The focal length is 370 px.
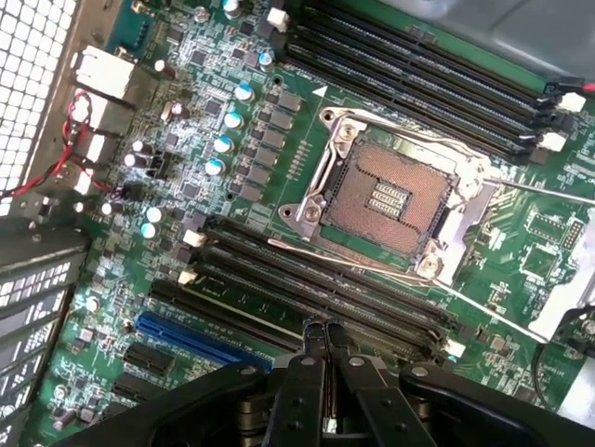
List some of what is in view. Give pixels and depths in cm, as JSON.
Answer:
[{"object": "open processor socket", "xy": [391, 201], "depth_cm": 19.8}, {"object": "motherboard", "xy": [232, 140], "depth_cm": 19.7}]

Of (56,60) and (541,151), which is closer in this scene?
(56,60)

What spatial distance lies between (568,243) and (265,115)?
0.590ft

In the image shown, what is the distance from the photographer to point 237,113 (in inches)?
7.43

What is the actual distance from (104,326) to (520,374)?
0.242 metres

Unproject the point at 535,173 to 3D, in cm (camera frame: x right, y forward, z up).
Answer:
(12.8, 19.4, 2.9)

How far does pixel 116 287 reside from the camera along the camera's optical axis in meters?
0.209

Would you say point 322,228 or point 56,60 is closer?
point 56,60

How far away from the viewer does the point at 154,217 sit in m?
0.195

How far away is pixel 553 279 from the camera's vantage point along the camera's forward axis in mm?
201

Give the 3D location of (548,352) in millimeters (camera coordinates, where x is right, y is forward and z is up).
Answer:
(143, 206, -71)

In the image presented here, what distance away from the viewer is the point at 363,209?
19.7 centimetres

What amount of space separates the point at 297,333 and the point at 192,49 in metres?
0.161

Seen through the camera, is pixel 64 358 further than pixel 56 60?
Yes

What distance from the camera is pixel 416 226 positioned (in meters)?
0.198

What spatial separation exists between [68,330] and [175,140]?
0.421ft

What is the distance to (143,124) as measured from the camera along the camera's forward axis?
198 mm

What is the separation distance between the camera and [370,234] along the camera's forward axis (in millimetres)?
199
